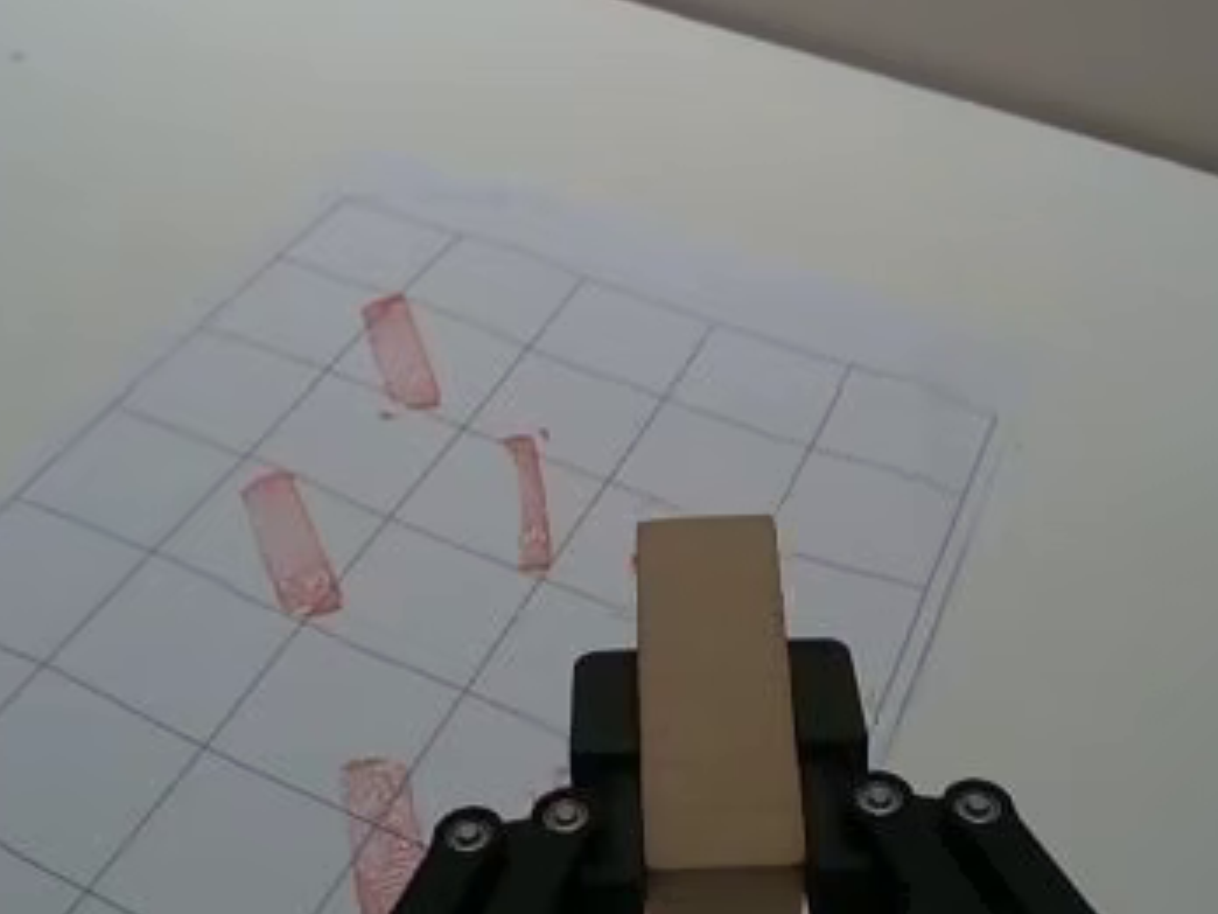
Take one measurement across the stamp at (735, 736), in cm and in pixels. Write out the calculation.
Actual size ≈ 1.8 cm
Endpoints: (637, 741), (801, 734)
Size in the image = √((801 - 637)² + (741 - 734)²) = 164 px
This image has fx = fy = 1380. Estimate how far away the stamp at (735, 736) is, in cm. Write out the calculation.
Distance = focal length · actual size / size in the image = 1380 · 1.8 / 164 = 15.1 cm
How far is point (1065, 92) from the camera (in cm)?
42.1
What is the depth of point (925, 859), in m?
0.139
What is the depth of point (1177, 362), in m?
0.343
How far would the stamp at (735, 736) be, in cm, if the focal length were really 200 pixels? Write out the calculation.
Distance = focal length · actual size / size in the image = 200 · 1.8 / 164 = 2.2 cm
